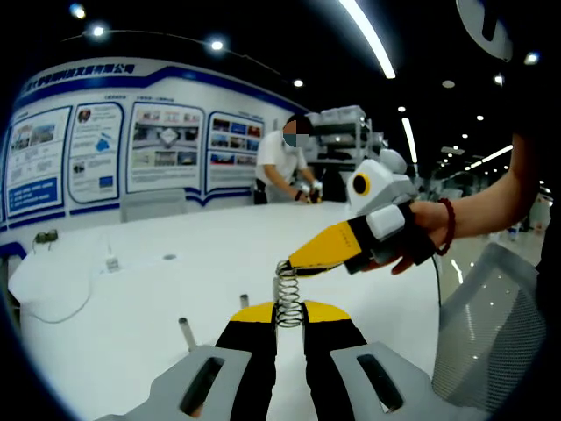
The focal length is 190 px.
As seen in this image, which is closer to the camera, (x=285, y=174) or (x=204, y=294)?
(x=204, y=294)

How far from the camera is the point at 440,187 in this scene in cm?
392.5

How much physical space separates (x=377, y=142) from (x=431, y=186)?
9.147ft

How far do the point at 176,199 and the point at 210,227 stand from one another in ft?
1.403

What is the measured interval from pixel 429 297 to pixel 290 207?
1.169 metres

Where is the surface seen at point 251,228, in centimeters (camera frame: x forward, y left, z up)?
(77.5, 13.9, -5.7)

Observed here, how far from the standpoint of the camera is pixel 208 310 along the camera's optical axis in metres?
0.260

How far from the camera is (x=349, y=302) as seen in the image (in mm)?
299

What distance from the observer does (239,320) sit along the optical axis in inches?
3.18

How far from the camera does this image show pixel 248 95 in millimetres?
2394

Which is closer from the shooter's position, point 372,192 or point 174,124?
point 372,192

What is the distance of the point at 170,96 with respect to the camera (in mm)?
1569

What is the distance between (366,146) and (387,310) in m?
3.101

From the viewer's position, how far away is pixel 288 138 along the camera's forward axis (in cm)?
141.5

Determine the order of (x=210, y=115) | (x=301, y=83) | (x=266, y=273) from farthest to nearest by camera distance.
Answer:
(x=301, y=83) → (x=210, y=115) → (x=266, y=273)

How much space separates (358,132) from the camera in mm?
2008

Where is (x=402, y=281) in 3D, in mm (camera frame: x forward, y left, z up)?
(346, -273, -155)
